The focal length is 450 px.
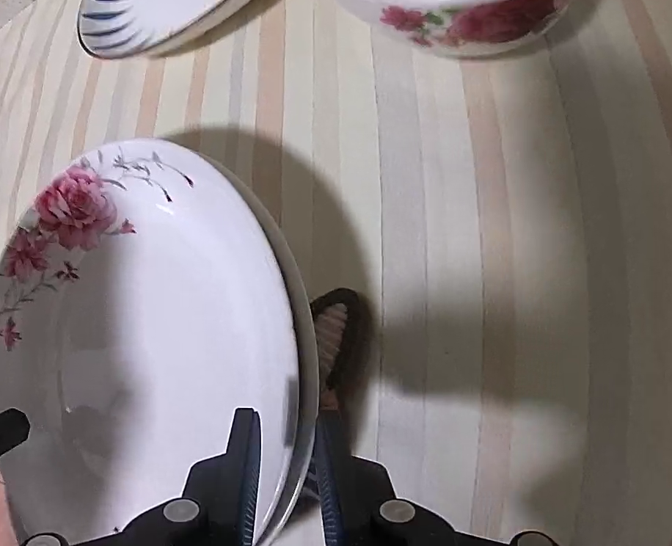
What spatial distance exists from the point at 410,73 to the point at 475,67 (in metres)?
0.03

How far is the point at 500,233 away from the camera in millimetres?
158

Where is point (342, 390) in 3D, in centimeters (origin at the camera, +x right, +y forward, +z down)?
(0.3, 16.9, 4.5)

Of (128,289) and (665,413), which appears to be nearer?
(665,413)

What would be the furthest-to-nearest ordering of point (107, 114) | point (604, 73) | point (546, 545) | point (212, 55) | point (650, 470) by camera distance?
1. point (107, 114)
2. point (212, 55)
3. point (604, 73)
4. point (650, 470)
5. point (546, 545)

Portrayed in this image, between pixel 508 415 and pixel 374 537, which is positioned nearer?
pixel 374 537

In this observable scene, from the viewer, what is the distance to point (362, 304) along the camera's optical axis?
0.566ft

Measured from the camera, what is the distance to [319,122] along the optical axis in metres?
0.19

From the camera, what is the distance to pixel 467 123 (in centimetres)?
16.9

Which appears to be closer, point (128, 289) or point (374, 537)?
point (374, 537)

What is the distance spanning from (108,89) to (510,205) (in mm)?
250

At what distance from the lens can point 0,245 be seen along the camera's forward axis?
0.28 meters

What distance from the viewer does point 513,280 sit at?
0.506 feet

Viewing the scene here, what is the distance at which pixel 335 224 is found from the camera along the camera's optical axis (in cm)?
18.2

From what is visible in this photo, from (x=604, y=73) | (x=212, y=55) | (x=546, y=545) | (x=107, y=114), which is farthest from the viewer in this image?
(x=107, y=114)

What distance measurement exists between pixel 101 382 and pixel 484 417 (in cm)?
16.4

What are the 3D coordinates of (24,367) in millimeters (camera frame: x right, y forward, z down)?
(-158, 189, 46)

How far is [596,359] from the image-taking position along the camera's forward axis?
13.9cm

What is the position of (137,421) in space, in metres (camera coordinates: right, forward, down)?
(-0.084, 0.173, 0.063)

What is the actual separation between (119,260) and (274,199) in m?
0.07

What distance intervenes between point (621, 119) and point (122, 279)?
0.22 metres

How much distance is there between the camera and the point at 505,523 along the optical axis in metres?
0.14

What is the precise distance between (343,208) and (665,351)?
0.449ft
